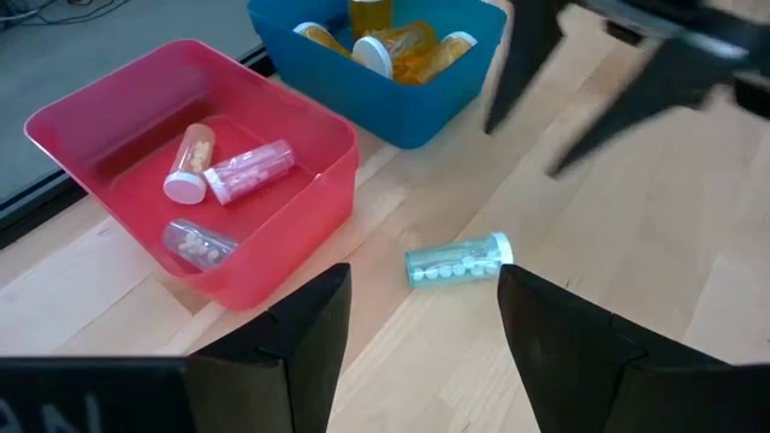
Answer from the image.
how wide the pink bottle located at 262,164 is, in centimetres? About 2.5 cm.
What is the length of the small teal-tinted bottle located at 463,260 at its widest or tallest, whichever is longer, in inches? About 2.6 in.
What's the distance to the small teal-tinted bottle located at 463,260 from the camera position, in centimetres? About 24.0 cm.
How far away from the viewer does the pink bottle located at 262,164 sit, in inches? About 11.1 in.
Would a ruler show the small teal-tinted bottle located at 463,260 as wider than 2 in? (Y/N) N.
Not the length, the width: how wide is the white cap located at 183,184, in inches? About 1.2 in.
